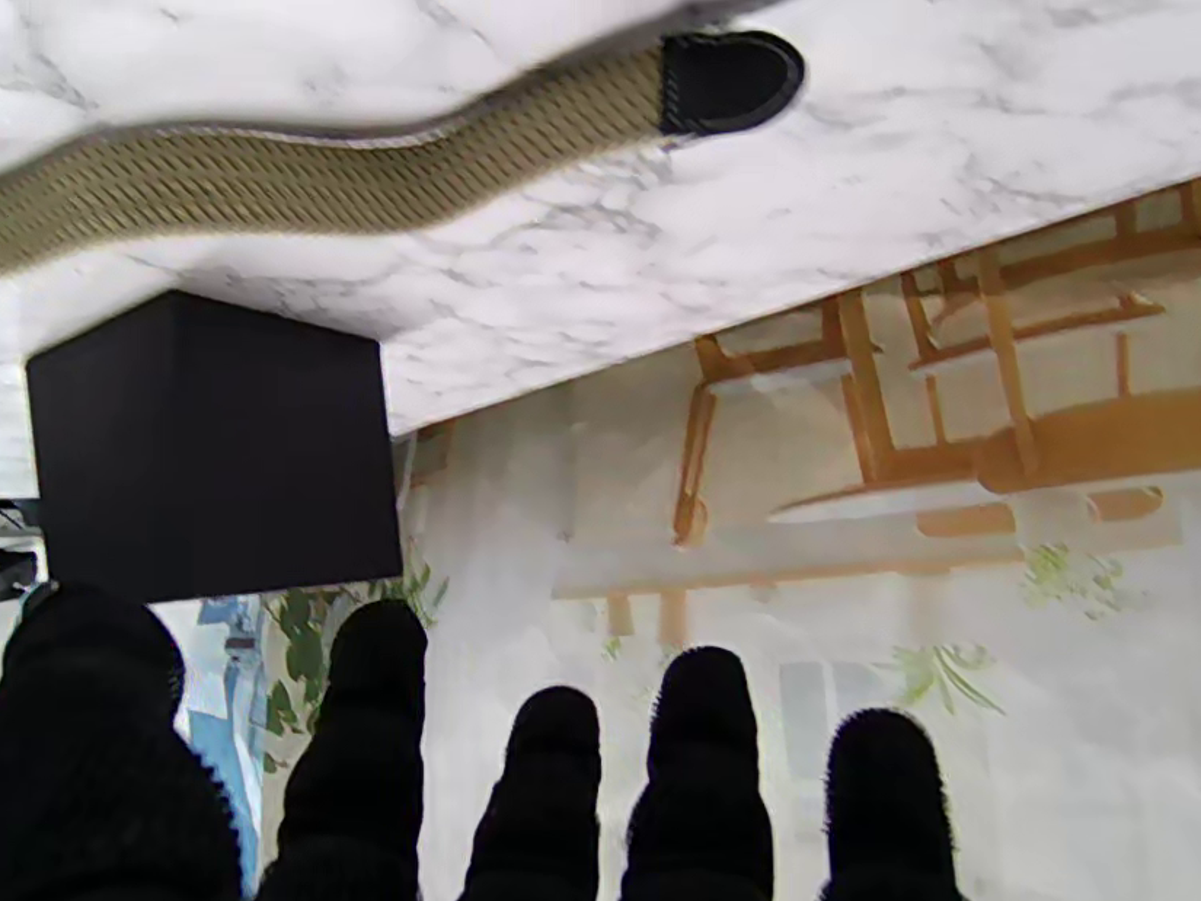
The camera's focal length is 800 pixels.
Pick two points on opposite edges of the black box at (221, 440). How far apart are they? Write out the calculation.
True span ≈ 19.4 cm
Opposite edges: (36, 459), (385, 425)
Span in the image = √((385 - 36)² + (459 - 425)²) = 351 px
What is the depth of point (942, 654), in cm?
58.9
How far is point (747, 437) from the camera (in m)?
0.697
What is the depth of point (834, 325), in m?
0.655
